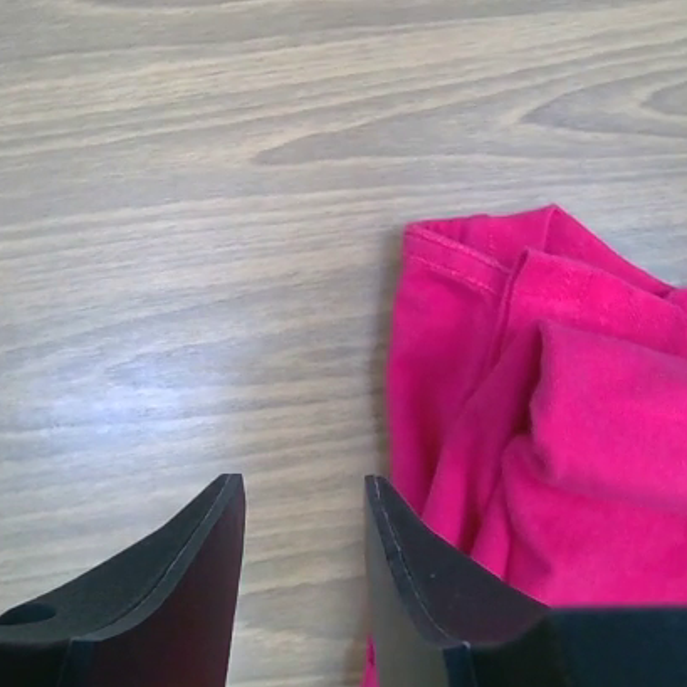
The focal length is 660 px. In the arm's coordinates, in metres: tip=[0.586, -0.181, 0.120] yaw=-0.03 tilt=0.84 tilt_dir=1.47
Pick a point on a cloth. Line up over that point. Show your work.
Cloth: at (615, 434)
Going straight down, the gripper lands at: (294, 448)
Gap right in the image ≈ 0.083 m
Gap up in the image ≈ 0.010 m
Image right, in the arm's axes = (cos(yaw), sin(yaw)) = (cos(-0.03), sin(-0.03)) = (1.000, -0.030)
Image up, in the arm's axes = (-sin(yaw), cos(yaw)) = (0.030, 1.000)
Move = gap right × image right + gap up × image up = 0.083 × (1.000, -0.030) + 0.010 × (0.030, 1.000) = (0.083, 0.008) m
Goal = tip + move = (0.586, -0.181) + (0.083, 0.008) = (0.669, -0.173) m
Length of the move = √(0.083² + 0.008²) = 0.083 m
Lined up before moving (within 0.02 m)? 0.083 ≥ 0.02, so no
